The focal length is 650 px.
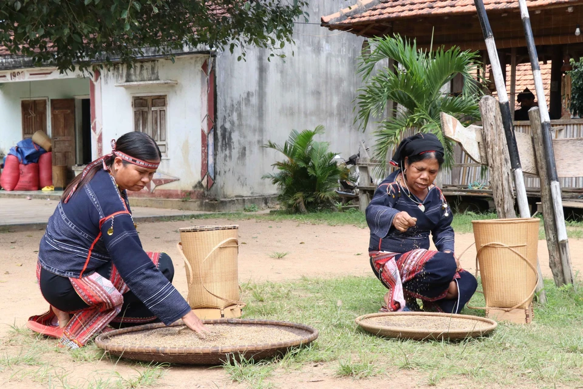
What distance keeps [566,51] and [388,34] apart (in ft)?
10.3

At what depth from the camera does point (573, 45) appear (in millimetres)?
11219

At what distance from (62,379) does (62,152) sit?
14.1 metres

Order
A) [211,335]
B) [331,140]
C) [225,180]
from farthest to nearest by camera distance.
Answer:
[331,140]
[225,180]
[211,335]

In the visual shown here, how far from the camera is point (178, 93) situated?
13062mm

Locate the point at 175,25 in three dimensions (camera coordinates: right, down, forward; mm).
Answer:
(-1514, -2214, 8492)

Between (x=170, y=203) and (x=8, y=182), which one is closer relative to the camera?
(x=170, y=203)

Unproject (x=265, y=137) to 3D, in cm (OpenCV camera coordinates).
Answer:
(-56, -122, 1377)

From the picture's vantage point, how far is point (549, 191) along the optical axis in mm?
4680

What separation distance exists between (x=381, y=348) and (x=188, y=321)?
976 mm

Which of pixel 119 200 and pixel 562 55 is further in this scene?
pixel 562 55

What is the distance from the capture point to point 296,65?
14602 mm

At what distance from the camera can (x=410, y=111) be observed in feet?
30.3

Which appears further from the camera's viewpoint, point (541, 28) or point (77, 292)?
point (541, 28)

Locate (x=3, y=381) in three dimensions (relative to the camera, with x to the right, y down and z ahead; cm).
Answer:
(-127, 82, 286)

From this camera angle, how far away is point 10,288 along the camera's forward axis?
5.20 meters

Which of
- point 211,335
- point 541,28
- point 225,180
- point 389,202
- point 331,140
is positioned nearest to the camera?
point 211,335

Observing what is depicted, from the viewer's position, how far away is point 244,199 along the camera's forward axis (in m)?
13.3

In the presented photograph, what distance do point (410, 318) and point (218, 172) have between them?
9.24 meters

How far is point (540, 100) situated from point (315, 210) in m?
7.40

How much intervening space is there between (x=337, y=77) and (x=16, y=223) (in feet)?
29.5

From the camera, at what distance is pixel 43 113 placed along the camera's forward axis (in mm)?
16266

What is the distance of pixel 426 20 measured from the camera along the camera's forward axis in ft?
36.4
